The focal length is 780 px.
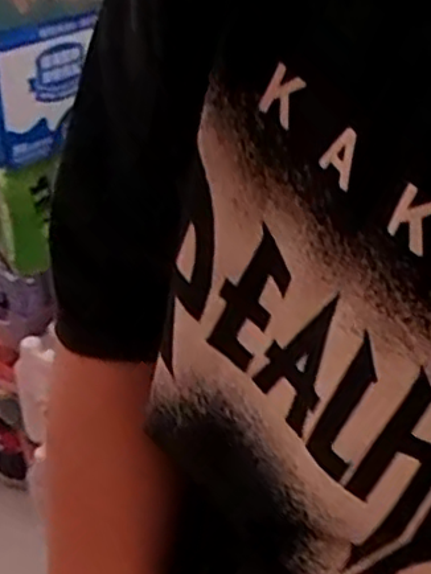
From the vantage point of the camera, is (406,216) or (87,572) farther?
(87,572)

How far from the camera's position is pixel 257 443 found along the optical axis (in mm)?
280

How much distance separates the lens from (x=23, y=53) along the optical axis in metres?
1.151

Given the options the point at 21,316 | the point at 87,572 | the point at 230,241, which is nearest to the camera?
the point at 230,241

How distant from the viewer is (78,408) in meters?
0.380

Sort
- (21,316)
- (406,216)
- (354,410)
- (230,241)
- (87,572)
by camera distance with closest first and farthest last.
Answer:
(406,216) → (354,410) → (230,241) → (87,572) → (21,316)

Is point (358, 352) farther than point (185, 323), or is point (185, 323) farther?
point (185, 323)

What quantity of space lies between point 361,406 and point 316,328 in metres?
0.030

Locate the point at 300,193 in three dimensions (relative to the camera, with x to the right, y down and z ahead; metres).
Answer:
(0.027, -0.029, 0.253)

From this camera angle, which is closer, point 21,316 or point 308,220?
point 308,220

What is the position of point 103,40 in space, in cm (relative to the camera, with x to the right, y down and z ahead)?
(-4.7, -10.5, 34.8)

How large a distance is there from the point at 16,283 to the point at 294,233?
1122 mm

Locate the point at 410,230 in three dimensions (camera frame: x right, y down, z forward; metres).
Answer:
(0.054, -0.015, 0.220)

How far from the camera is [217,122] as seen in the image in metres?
0.263

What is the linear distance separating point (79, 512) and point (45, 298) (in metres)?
0.997

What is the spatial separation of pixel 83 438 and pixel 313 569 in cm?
14.5

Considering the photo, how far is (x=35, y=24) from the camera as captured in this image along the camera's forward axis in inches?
45.02

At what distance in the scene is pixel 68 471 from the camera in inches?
15.08

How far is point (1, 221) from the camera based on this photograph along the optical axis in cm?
131.3

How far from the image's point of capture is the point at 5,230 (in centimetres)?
131.8

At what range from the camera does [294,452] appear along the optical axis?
10.55 inches

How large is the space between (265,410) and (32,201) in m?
1.091

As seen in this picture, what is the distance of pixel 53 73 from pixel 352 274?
3.507 ft
